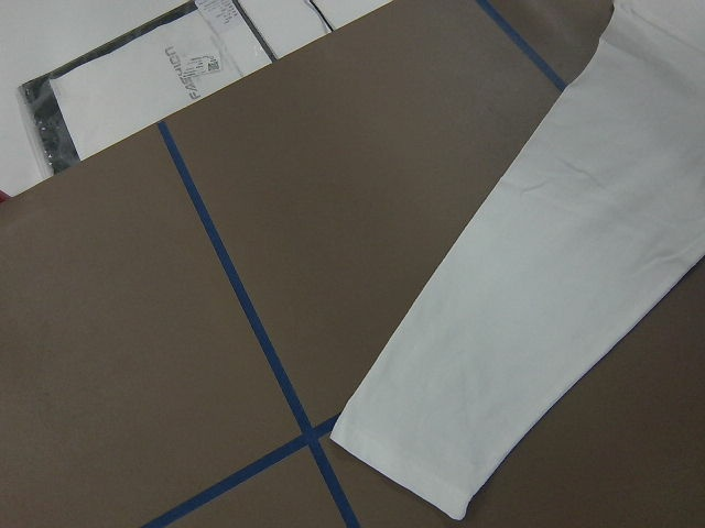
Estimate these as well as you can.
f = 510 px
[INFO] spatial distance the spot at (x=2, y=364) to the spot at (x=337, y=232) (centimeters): 36
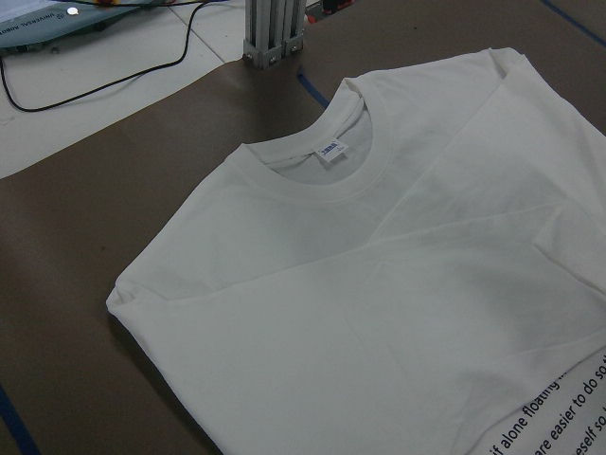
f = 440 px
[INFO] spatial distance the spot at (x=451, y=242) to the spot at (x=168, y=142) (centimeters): 30
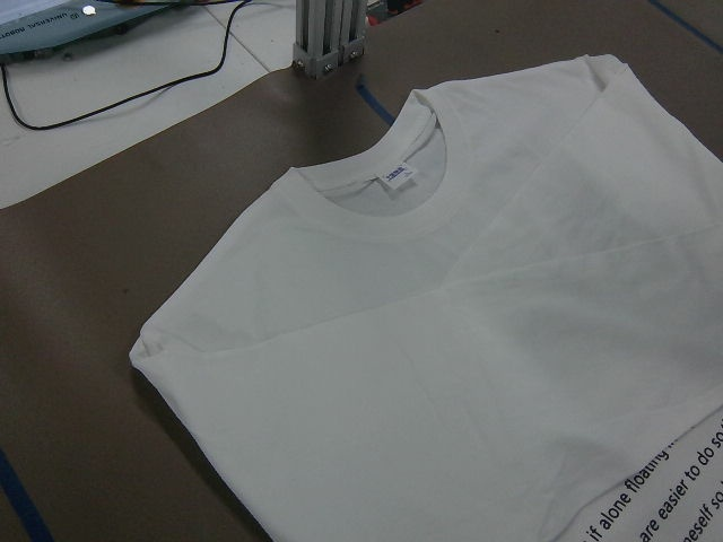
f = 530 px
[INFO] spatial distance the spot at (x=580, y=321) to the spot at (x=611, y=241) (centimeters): 9
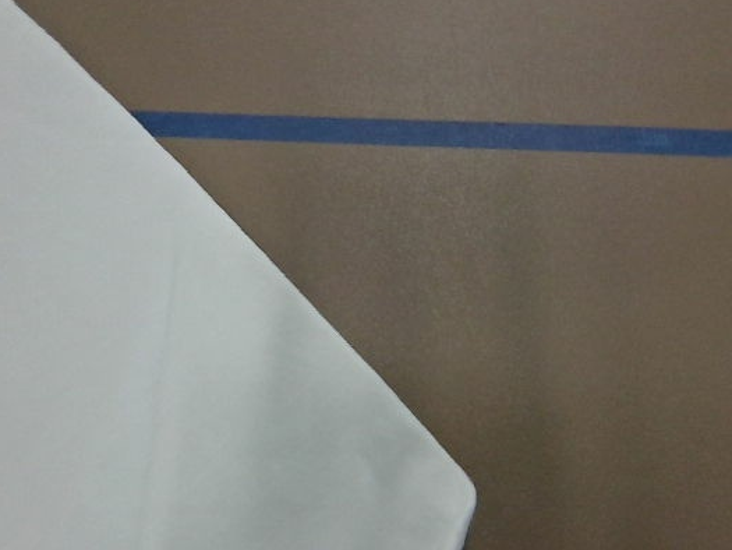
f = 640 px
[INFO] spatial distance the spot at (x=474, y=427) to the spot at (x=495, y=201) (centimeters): 7
